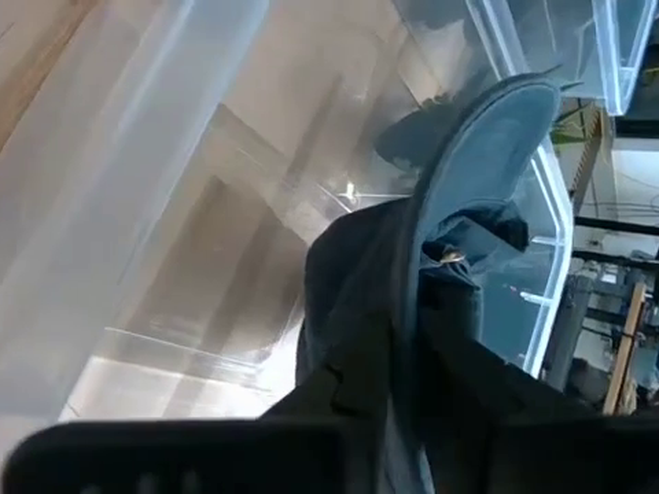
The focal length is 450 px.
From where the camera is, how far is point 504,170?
0.137m

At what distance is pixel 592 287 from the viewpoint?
110.02 inches

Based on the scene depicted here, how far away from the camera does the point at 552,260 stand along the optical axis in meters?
0.250

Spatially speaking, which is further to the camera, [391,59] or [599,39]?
[391,59]

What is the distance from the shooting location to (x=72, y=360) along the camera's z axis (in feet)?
0.673

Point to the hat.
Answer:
[444,275]

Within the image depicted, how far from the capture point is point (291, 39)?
0.264m

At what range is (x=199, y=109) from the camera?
22.8 cm

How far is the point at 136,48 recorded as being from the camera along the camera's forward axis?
20.1cm

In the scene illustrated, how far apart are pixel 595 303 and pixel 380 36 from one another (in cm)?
327.6

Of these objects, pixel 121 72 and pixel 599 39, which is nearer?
pixel 121 72

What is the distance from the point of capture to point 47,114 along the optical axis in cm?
18.1

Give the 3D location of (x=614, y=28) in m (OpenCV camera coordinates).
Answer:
(0.167, -0.128, 0.244)

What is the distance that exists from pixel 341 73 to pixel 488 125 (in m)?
0.207

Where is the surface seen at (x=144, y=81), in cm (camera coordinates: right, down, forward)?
(-8.3, -7.5, 20.6)

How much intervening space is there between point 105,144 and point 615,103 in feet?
1.042

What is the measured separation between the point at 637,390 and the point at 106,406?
3.510 m

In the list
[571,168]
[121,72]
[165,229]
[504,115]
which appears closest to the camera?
[504,115]
